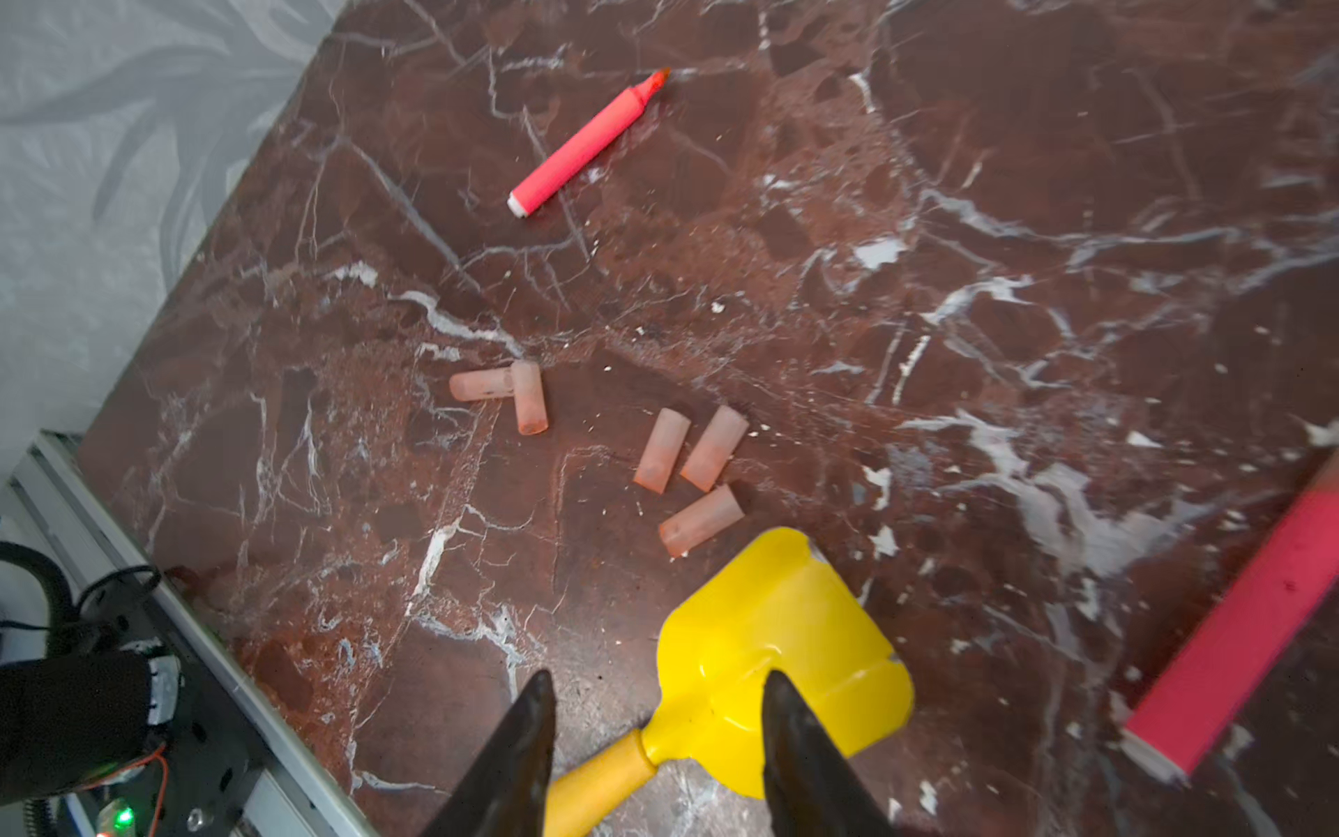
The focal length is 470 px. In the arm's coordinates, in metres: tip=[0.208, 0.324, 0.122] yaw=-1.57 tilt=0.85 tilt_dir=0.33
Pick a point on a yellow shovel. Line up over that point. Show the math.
Yellow shovel: pixel (783, 637)
Where the gripper would land: (736, 640)
Offset right in the image ~ 0.019 m
Offset up in the image ~ 0.002 m
Image right, in the arm's axes = (cos(yaw), sin(yaw)) = (cos(-1.57), sin(-1.57)) = (0.001, -1.000)
Image up, in the arm's axes = (-sin(yaw), cos(yaw)) = (1.000, 0.001)
Move = offset right * image right + offset up * image up = 0.019 * (0.001, -1.000) + 0.002 * (1.000, 0.001) = (0.002, -0.019) m
Target = tip + move = (0.208, 0.324) + (0.002, -0.019) = (0.210, 0.305) m
Length of the move = sqrt(0.002**2 + (-0.019)**2) = 0.019 m
Lined up before the move (within 0.02 m)? 0.019 < 0.02, so yes
